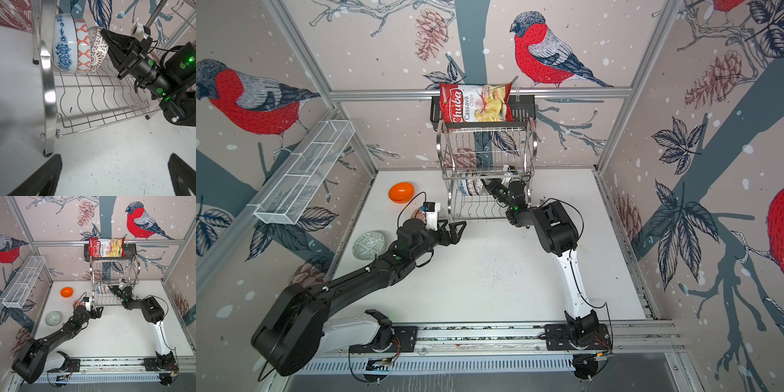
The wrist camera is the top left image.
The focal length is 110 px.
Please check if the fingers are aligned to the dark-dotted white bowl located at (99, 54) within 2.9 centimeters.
No.
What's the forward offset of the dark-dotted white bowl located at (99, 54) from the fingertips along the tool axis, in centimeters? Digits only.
19.7
